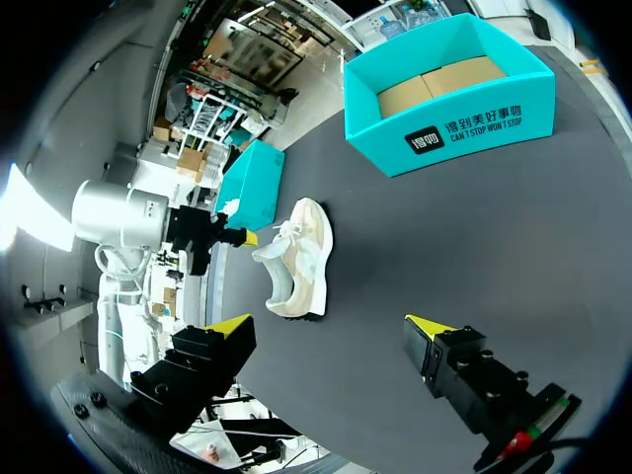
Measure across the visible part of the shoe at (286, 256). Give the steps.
True size ~ 15.7 cm
Endpoints: (253, 252), (326, 261)
Apparent size = sqrt((326 - 253)**2 + (261 - 252)**2) = 74 px
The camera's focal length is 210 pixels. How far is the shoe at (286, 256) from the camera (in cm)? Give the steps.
Distance from the camera = focal length * true size / apparent size = 210 * 15.7 / 74 = 44.6 cm
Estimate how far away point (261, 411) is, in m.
1.738
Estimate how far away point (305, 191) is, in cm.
59.6
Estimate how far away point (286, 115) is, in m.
2.923
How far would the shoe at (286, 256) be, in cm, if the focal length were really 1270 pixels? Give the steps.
Distance from the camera = focal length * true size / apparent size = 1270 * 15.7 / 74 = 269.4 cm
